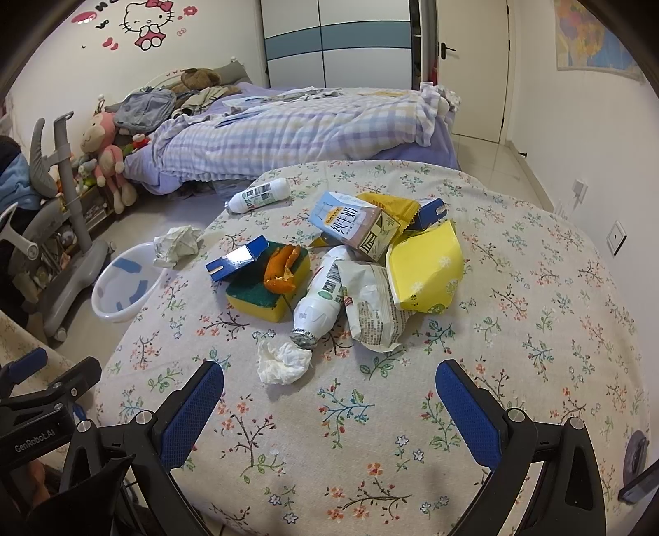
What's the range from the camera to the point at column 200, row 211? In inches, please. The z-distance from the camera to the point at column 200, row 211 is 43.1 inches.
Checking: how far is the point at column 200, row 211 from the point at column 427, row 494? In inches, please. From the point at column 200, row 211 to the point at column 427, row 494 it is 51.8 inches.
Work out how far the point at column 132, row 385 is from the point at column 499, row 412. In inches, please. The segment joining the point at column 132, row 385 and the point at column 499, row 412 has a length of 12.2 inches.
